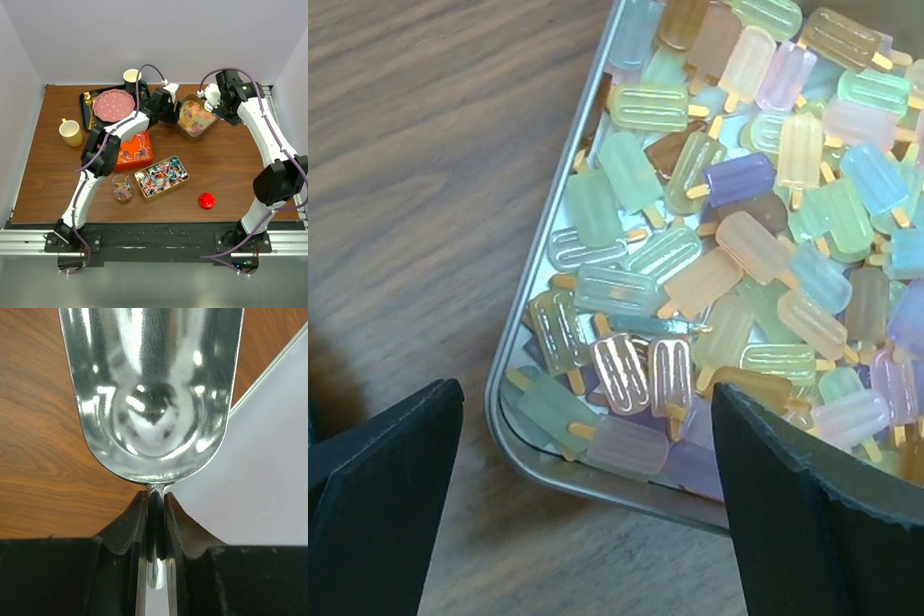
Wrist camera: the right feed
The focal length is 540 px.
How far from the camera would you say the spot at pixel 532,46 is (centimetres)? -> 19.6 centimetres
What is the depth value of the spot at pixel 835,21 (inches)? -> 7.9 inches
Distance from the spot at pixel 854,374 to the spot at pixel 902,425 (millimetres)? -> 26 millimetres
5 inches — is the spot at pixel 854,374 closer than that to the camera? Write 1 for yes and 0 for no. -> 0
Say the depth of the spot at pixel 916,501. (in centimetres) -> 7.2 centimetres
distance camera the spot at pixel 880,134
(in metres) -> 0.200 metres
